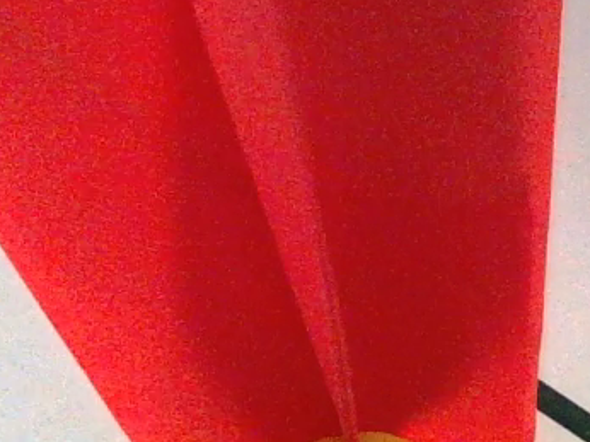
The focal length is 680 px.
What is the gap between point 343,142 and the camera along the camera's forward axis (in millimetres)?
104

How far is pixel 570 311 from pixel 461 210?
2.3cm

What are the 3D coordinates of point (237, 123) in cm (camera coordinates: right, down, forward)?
(-0.9, -1.5, 10.6)

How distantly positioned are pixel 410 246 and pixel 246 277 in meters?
0.025

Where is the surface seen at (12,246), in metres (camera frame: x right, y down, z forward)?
(-0.043, 0.004, 0.106)

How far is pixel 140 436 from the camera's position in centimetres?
9.9

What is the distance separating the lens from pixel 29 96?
0.111 meters

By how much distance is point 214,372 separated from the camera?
0.324ft

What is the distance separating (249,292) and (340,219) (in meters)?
0.017

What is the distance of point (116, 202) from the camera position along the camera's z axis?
10.5 centimetres

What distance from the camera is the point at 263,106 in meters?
0.106

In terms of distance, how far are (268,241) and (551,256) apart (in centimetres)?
4.4

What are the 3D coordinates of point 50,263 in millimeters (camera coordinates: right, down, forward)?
(-37, 6, 105)

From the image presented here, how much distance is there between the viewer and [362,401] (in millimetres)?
96

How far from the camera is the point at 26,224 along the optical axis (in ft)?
0.349

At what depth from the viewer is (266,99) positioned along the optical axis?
106mm

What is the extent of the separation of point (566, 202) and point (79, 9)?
0.086 meters

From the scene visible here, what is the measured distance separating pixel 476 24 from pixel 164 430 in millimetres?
80
